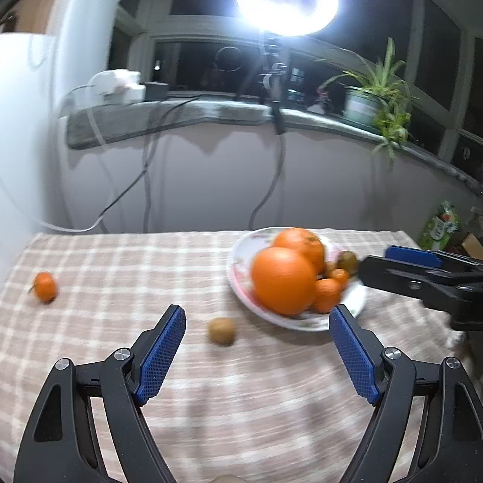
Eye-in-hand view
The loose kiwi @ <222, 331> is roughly 3 centimetres across.
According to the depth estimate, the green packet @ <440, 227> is 67 centimetres from the camera.
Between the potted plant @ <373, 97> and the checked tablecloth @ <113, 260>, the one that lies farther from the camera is the potted plant.
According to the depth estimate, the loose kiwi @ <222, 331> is 21 centimetres from the camera.
